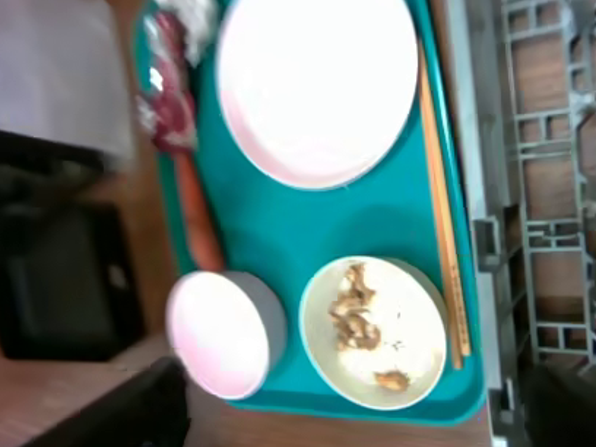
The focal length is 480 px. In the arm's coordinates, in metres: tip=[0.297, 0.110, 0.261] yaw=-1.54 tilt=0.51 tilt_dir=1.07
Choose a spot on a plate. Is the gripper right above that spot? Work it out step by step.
Plate: at (317, 69)
Spot straight below the gripper: (524, 204)
Offset right in the picture ≈ -0.172 m
Offset up in the picture ≈ 0.099 m
Picture right, in the arm's axes = (cos(yaw), sin(yaw)) = (cos(-1.54), sin(-1.54)) = (0.031, -1.000)
Picture up, in the arm's axes = (-sin(yaw), cos(yaw)) = (1.000, 0.031)
Move = offset right × picture right + offset up × picture up = -0.172 × (0.031, -1.000) + 0.099 × (1.000, 0.031) = (0.094, 0.175) m
Goal = tip + move = (0.297, 0.110) + (0.094, 0.175) = (0.391, 0.285) m
Length of the move = √(0.094² + 0.175²) = 0.199 m
Lined up (within 0.02 m)? 0.199 ≥ 0.02, so no
